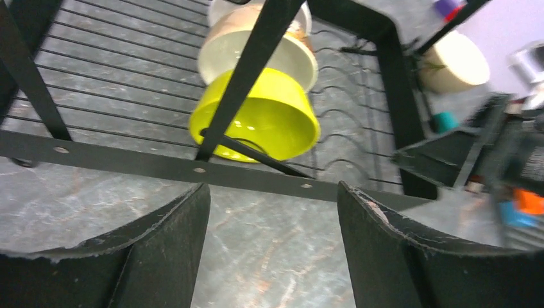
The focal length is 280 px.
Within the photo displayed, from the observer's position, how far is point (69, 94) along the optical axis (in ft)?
0.859

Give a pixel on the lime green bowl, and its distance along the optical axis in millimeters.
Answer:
(263,122), 283 millimeters

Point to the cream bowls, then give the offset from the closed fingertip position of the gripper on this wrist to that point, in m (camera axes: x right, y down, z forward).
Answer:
(221, 57), offset (-0.049, -0.108, 0.106)

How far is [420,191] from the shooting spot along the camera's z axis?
1.137 ft

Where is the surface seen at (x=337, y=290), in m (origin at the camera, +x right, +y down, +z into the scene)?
(0.063, 0.140, 0.286)

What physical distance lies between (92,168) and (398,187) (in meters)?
0.353

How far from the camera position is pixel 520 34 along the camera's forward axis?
563 mm

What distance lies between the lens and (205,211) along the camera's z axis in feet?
0.442

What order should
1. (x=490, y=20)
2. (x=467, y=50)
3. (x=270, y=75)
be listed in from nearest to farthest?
(x=270, y=75)
(x=467, y=50)
(x=490, y=20)

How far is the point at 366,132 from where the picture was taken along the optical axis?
395 millimetres

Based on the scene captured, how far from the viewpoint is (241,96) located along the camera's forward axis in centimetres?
14.0

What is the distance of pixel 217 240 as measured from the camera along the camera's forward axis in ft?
0.856

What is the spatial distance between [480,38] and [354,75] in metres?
0.411

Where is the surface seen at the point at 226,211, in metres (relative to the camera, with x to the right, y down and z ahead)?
(-0.049, 0.056, 0.275)

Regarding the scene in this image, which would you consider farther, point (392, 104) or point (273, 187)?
point (392, 104)

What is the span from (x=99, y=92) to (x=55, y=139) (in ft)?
0.387

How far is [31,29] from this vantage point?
0.262 m

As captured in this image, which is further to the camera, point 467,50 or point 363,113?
point 467,50

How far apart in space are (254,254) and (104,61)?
25.2 cm
